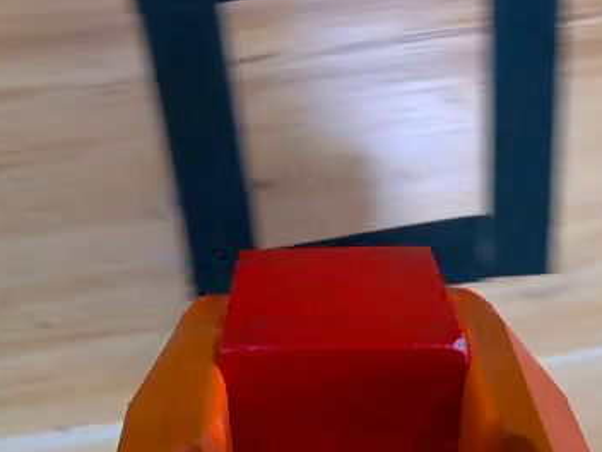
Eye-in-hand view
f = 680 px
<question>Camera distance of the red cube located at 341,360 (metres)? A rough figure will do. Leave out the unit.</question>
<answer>0.11</answer>
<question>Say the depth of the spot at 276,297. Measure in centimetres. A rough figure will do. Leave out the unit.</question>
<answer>12</answer>
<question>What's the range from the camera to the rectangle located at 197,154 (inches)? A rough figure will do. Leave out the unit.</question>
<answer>7</answer>
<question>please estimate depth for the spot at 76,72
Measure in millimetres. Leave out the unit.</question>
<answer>162</answer>
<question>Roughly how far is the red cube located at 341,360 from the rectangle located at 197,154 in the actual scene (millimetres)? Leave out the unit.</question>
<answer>82</answer>
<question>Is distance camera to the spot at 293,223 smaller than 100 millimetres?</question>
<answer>No</answer>
